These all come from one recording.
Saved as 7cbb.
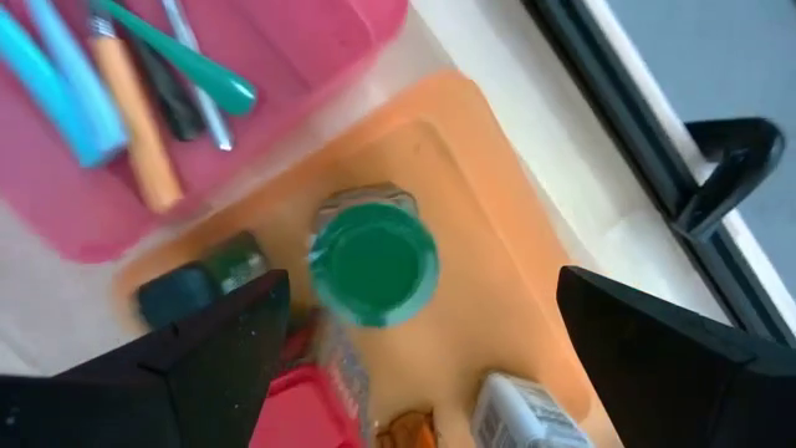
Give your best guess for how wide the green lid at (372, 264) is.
1.7 in.
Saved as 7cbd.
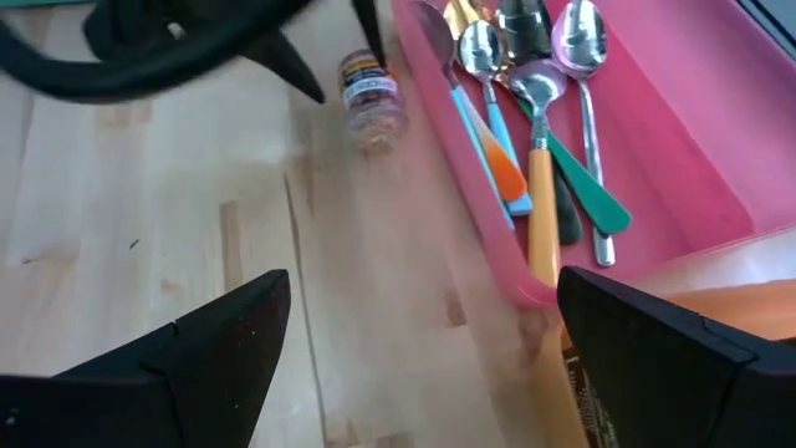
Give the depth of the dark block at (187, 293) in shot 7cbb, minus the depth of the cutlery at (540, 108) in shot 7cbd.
-4.4 in.
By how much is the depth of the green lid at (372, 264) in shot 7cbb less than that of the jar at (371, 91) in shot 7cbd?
4.3 in.
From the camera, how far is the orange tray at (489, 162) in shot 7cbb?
9.8 in.
